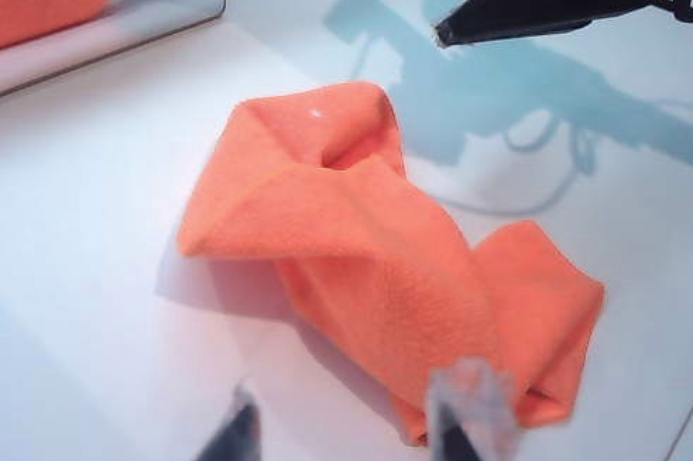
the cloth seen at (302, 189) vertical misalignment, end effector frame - down by 4.4 centimeters
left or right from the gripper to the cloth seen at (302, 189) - left
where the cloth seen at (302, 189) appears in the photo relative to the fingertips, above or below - above
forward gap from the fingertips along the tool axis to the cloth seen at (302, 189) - 14.6 centimeters
